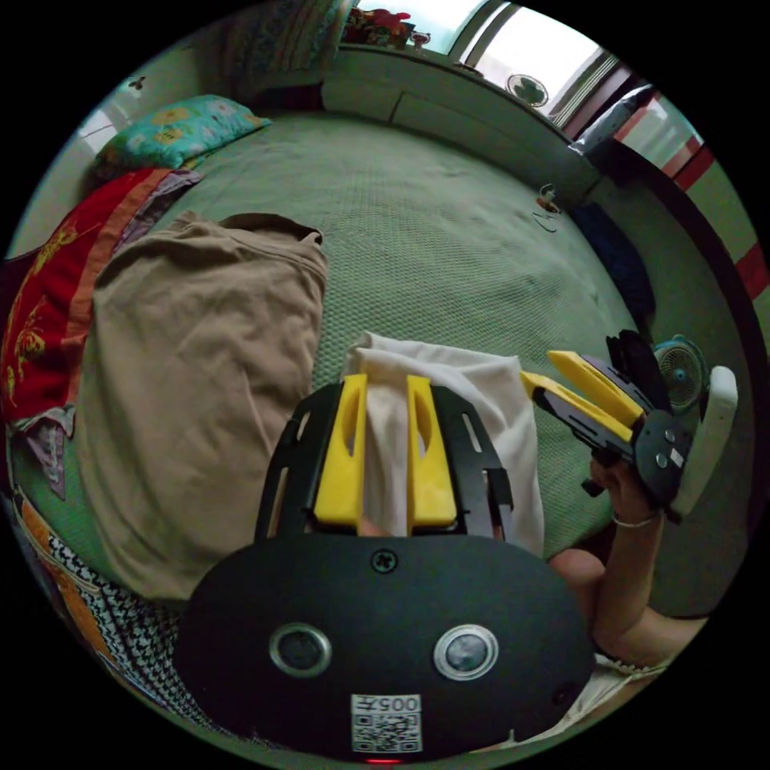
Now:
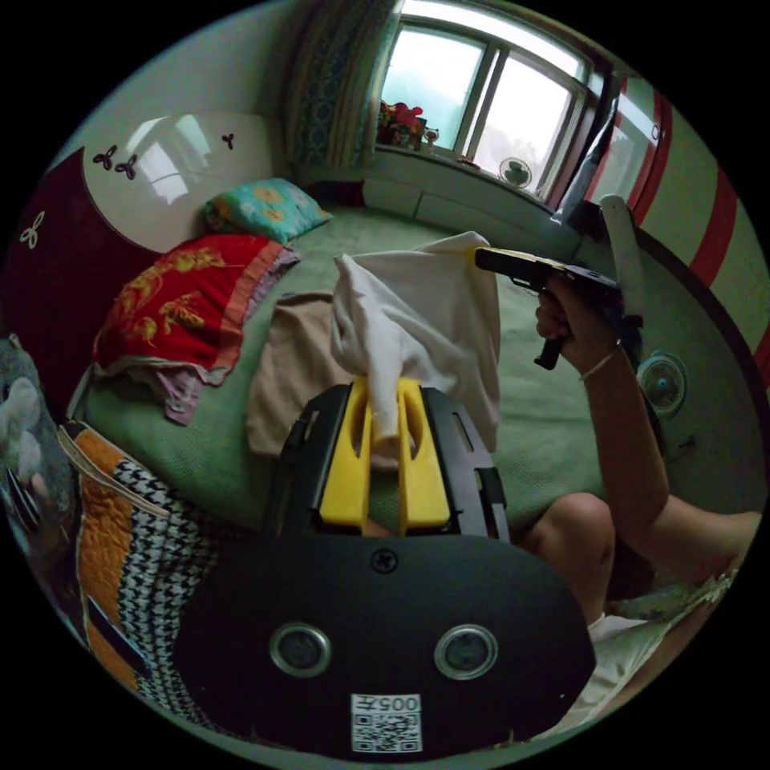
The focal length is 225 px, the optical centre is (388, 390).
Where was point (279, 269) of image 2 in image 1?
[156, 205]
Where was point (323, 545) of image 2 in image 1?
on the gripper
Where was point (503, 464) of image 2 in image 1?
hidden
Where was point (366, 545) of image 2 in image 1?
on the gripper
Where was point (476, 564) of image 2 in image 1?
on the gripper
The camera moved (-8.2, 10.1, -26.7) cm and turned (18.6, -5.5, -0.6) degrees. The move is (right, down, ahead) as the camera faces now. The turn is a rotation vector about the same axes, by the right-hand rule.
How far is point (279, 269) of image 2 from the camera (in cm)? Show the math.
In image 1: (156, 205)
Lens distortion: too large to triangulate
Depth by eye: about 60.4 cm
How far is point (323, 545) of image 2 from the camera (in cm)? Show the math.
In image 1: it moves with the camera, so can't triangulate
Depth by eye: about 4.8 cm
